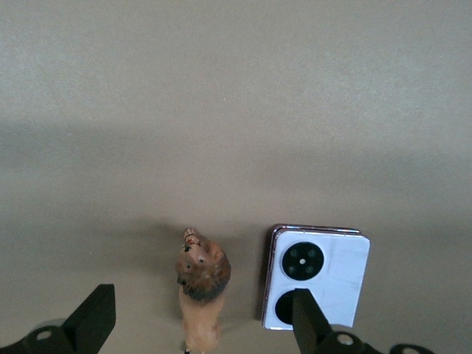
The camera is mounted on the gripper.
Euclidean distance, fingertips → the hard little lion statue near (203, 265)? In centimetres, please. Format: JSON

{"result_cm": 2.2}

